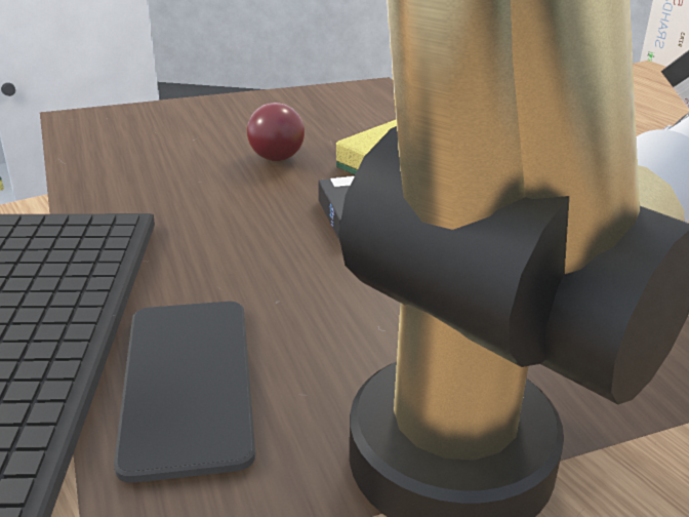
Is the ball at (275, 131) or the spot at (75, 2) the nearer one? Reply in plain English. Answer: The ball at (275, 131) and the spot at (75, 2) differ in depth, and the closer of them is the ball at (275, 131).
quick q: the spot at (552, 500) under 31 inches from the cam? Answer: Yes.
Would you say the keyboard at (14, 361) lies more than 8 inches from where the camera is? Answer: Yes.
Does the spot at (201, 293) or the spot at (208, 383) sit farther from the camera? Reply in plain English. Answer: From the camera's viewpoint, the farther of the spot at (201, 293) and the spot at (208, 383) is the spot at (201, 293).
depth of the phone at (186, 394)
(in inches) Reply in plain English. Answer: The z-distance from the camera to the phone at (186, 394) is 18.6 inches.
